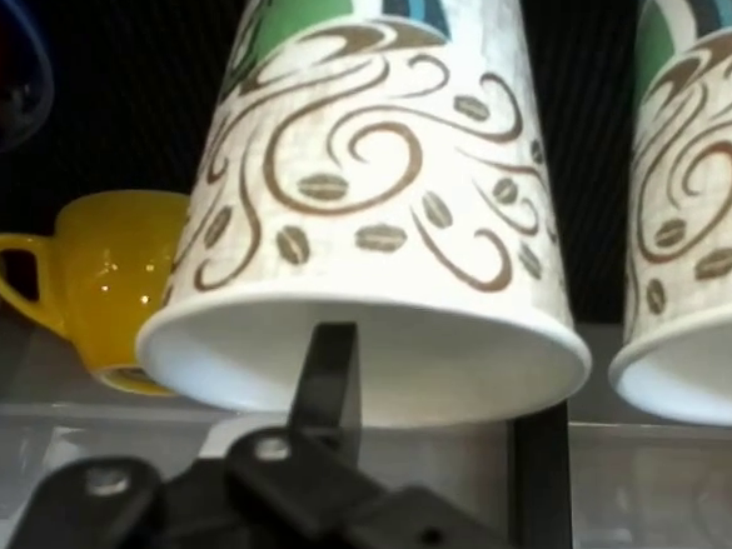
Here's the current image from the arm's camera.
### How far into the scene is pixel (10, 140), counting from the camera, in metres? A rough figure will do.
0.28

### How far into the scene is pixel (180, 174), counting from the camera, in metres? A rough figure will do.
0.33

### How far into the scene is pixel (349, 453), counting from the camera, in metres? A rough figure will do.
0.14

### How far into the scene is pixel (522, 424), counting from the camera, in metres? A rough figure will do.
0.42

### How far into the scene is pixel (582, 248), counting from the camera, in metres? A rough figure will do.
0.36

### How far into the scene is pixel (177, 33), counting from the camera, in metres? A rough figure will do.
0.26

